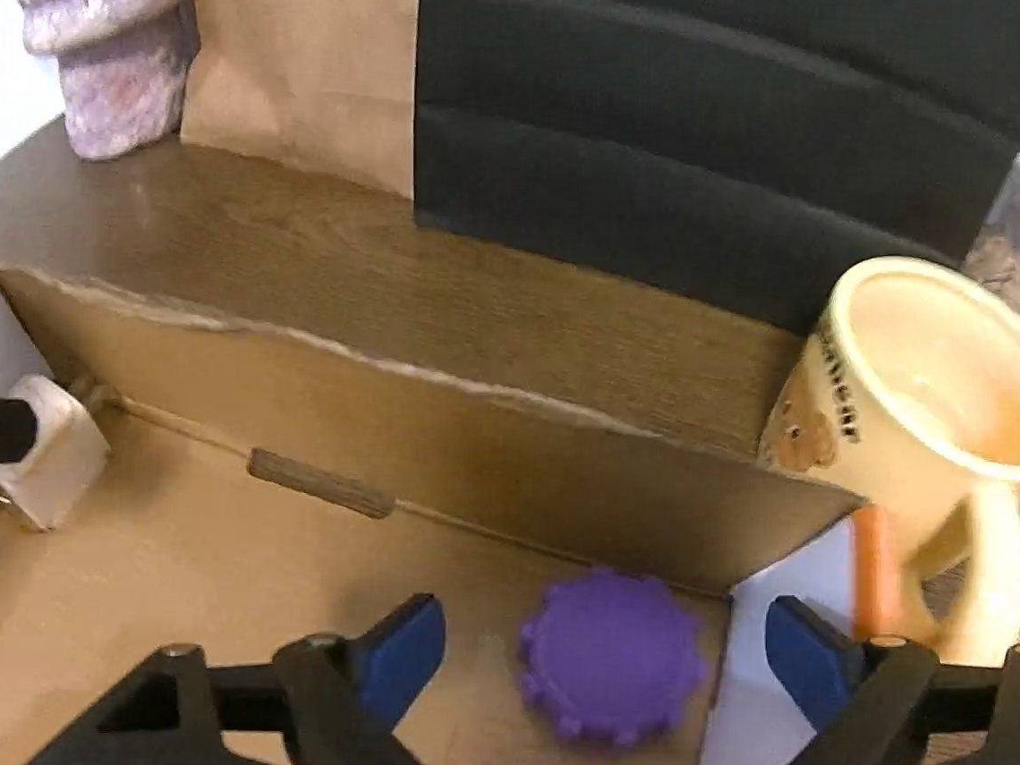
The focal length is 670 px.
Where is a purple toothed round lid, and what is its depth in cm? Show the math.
Position in the image: (613, 662)
Edge pixels: (521, 644), (707, 671)
Size in pixels = sqrt((707 - 521)^2 + (671 - 644)^2) = 188 px
Physical size ≈ 5.3 cm
Depth = focal length * physical size / size in pixels = 670 * 5.3 / 188 = 18.9 cm
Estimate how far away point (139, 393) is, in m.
0.209
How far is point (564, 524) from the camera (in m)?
0.200
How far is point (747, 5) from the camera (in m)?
0.200
